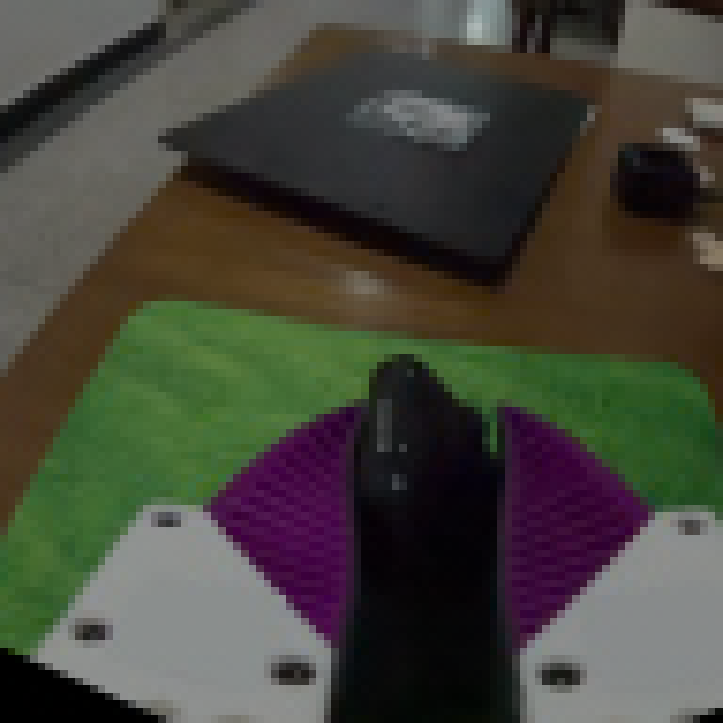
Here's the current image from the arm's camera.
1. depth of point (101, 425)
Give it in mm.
241 millimeters
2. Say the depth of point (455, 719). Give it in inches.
6.6 inches
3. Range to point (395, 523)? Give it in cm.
12.0 centimeters
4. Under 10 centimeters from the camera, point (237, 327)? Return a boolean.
False
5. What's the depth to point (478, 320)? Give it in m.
0.309 meters
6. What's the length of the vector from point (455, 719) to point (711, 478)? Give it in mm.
141 millimeters
